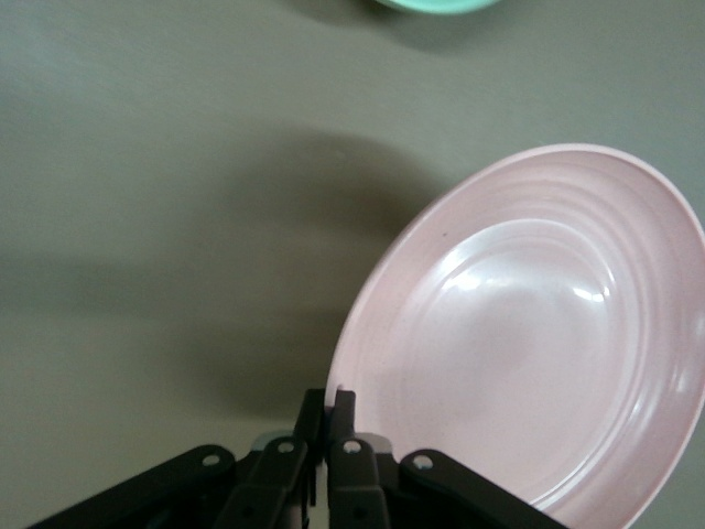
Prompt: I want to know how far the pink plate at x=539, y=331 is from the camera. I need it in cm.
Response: about 20.0 centimetres

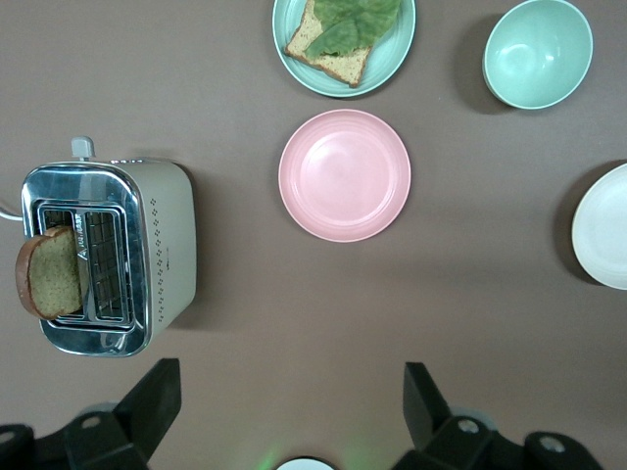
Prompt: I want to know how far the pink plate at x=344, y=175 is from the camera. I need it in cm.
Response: about 59.1 centimetres

